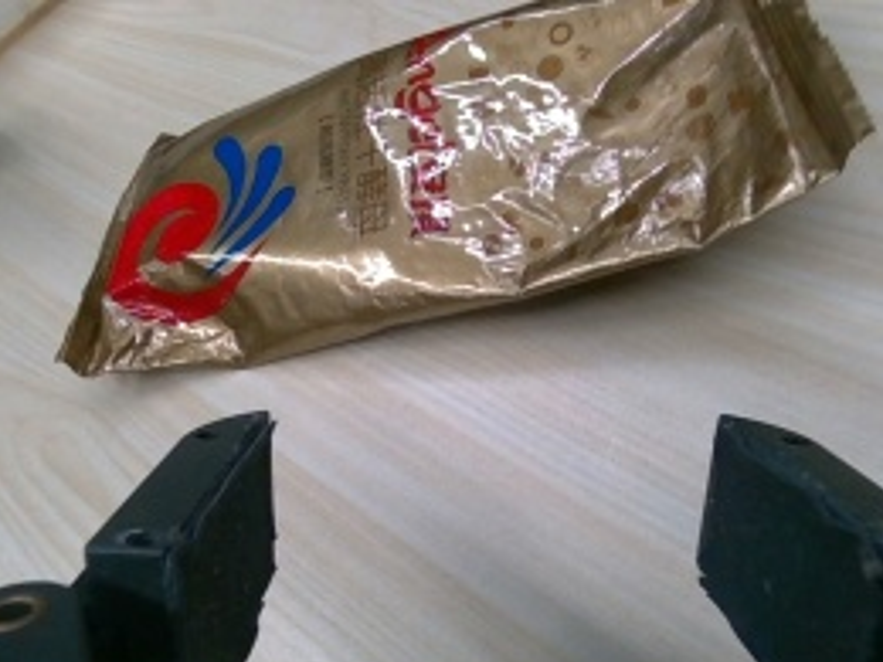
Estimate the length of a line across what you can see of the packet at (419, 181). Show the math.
True size ≈ 18.7 cm
Endpoints: (95, 273), (837, 64)
Apparent size = √((837 - 95)² + (273 - 64)²) = 771 px
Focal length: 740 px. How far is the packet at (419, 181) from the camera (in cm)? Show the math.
Distance from the camera = focal length × true size / apparent size = 740 × 18.7 / 771 = 17.9 cm
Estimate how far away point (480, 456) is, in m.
0.166
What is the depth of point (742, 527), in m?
0.089
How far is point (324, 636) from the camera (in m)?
0.155
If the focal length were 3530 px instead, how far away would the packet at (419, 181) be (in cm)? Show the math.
Distance from the camera = focal length × true size / apparent size = 3530 × 18.7 / 771 = 85.6 cm
